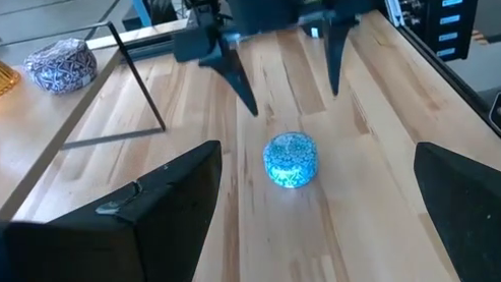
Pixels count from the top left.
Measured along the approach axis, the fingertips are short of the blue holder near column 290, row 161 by 9 in.
